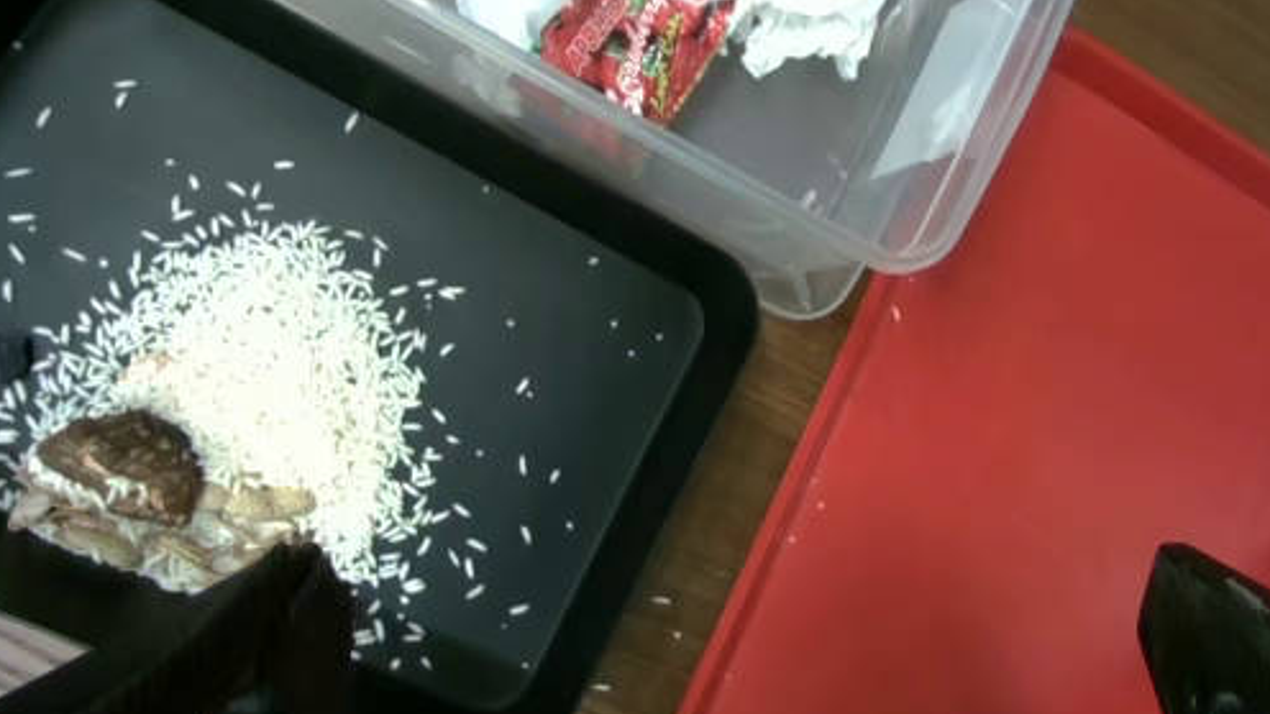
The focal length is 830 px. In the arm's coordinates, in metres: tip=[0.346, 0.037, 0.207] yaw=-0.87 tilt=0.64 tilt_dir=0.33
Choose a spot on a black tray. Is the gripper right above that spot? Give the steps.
Black tray: pixel (605, 308)
Going straight down, the gripper lands at: (590, 460)
Gap right in the image ≈ 0.003 m
Gap up in the image ≈ 0.056 m
Image right, in the arm's axes = (cos(yaw), sin(yaw)) = (cos(-0.87), sin(-0.87)) = (0.645, -0.764)
Image up, in the arm's axes = (-sin(yaw), cos(yaw)) = (0.764, 0.645)
Move = gap right × image right + gap up × image up = 0.003 × (0.645, -0.764) + 0.056 × (0.764, 0.645) = (0.045, 0.034) m
Goal = tip + move = (0.346, 0.037) + (0.045, 0.034) = (0.391, 0.071) m
Length of the move = √(0.045² + 0.034²) = 0.056 m
Lined up (within 0.02 m)? 0.056 ≥ 0.02, so no
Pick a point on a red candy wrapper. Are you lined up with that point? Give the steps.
Red candy wrapper: pixel (633, 37)
Going straight down, the gripper lands at: (590, 460)
Gap right in the image ≈ 0.008 m
Gap up in the image ≈ 0.152 m
Image right, in the arm's axes = (cos(yaw), sin(yaw)) = (cos(-0.87), sin(-0.87)) = (0.645, -0.764)
Image up, in the arm's axes = (-sin(yaw), cos(yaw)) = (0.764, 0.645)
Move = gap right × image right + gap up × image up = 0.008 × (0.645, -0.764) + 0.152 × (0.764, 0.645) = (0.121, 0.092) m
Goal = tip + move = (0.346, 0.037) + (0.121, 0.092) = (0.467, 0.129) m
Length of the move = √(0.121² + 0.092²) = 0.152 m
Lined up (within 0.02 m)? 0.152 ≥ 0.02, so no
